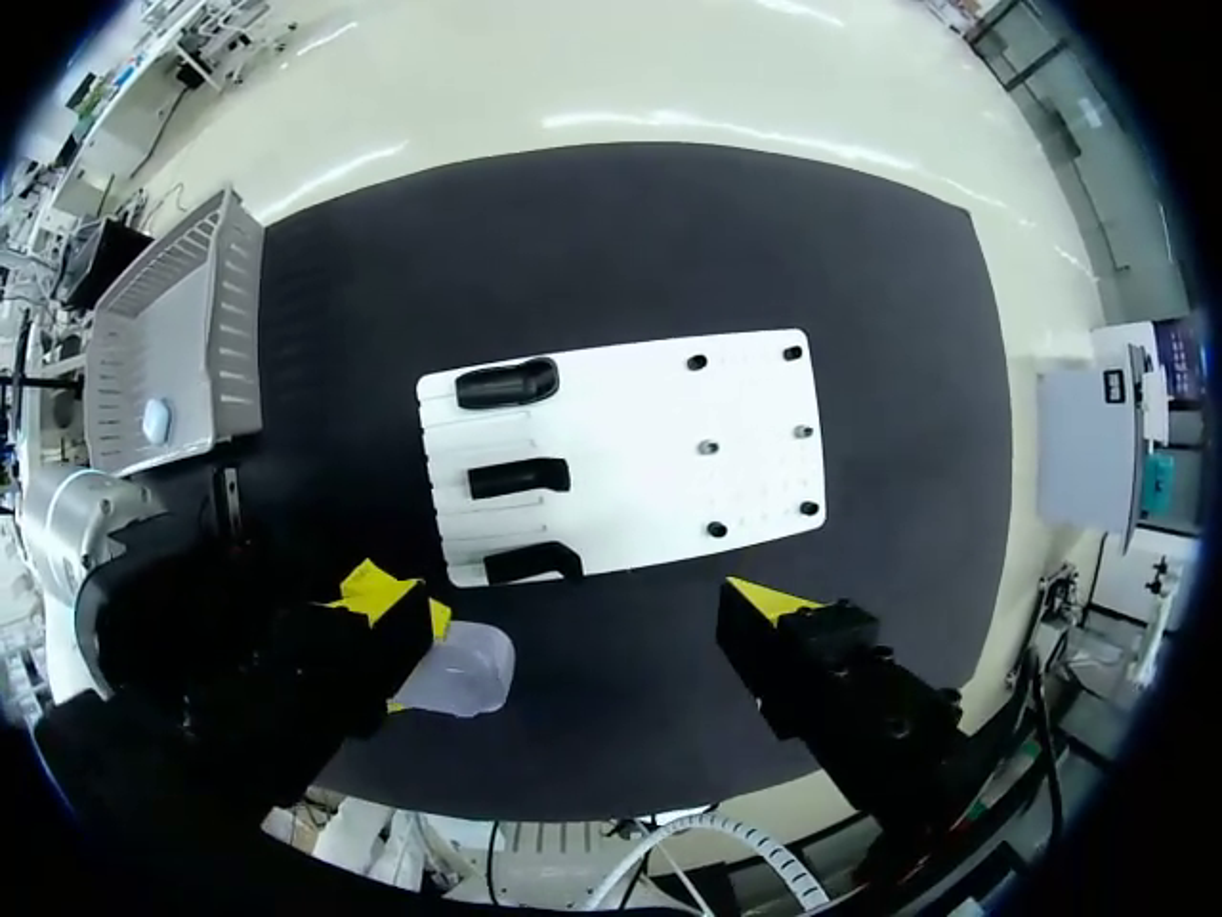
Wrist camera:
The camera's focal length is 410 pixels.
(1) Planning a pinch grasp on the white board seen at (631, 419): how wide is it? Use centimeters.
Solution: 15.4
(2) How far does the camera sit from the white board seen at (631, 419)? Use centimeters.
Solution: 27.4
